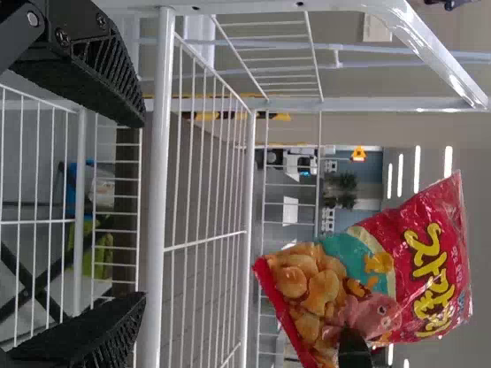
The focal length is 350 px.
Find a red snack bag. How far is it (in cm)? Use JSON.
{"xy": [387, 279], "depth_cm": 31.7}
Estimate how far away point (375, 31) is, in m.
1.442
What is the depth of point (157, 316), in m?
0.251
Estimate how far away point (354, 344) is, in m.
0.292
